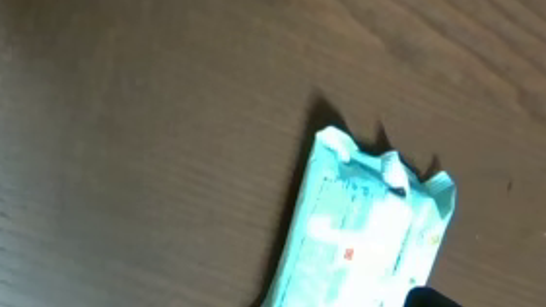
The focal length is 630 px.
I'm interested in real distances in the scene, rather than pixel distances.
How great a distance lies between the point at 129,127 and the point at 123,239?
0.05 meters

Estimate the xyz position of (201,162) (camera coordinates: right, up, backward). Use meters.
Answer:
(-0.033, -0.004, -0.283)

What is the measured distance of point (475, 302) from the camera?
359 millimetres

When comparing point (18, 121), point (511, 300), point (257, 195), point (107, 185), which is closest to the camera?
point (18, 121)

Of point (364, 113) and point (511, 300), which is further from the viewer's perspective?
point (511, 300)

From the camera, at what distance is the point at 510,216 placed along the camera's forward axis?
360 millimetres

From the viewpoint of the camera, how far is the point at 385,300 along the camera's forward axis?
1.004ft

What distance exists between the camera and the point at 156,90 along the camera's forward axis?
269mm

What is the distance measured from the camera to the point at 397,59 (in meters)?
0.32

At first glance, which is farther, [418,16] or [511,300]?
[511,300]

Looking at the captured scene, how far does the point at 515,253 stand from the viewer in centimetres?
36.5

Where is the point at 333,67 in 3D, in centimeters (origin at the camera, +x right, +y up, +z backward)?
(2.6, 4.1, -30.4)

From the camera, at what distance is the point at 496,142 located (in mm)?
349

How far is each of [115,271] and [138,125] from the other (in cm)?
6.5

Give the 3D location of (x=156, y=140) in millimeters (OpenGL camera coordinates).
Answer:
(-51, 5, -273)

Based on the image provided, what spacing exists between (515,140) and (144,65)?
0.20 m

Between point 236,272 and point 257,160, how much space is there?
53mm

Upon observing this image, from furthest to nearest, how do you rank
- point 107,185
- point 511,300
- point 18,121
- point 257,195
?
point 511,300 > point 257,195 > point 107,185 > point 18,121

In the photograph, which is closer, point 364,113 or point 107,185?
point 107,185

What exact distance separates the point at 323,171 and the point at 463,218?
0.326 feet

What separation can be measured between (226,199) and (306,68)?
2.76 inches

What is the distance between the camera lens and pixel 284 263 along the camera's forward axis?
0.29 meters

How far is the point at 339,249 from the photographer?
288mm
